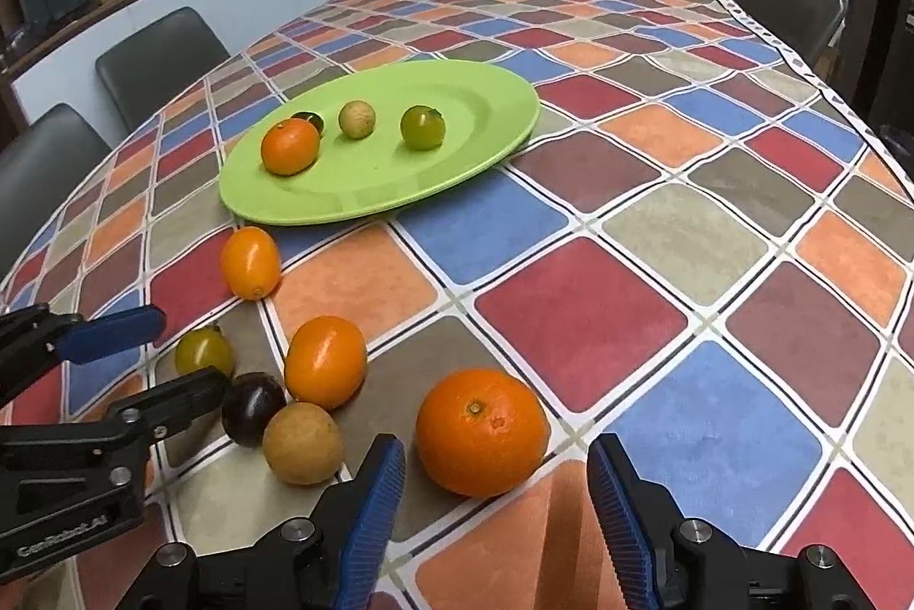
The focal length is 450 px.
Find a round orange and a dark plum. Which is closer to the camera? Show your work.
Round orange: at (482, 431), depth ≈ 12.0 cm
Dark plum: at (252, 408), depth ≈ 14.2 cm
Depths: 12.0 < 14.2
Closer: round orange
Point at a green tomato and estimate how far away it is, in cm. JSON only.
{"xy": [203, 351], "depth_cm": 15.8}
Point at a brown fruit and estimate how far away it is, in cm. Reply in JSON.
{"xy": [304, 444], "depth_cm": 12.9}
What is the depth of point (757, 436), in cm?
14.1
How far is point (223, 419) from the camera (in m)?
0.142
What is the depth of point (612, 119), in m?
0.285
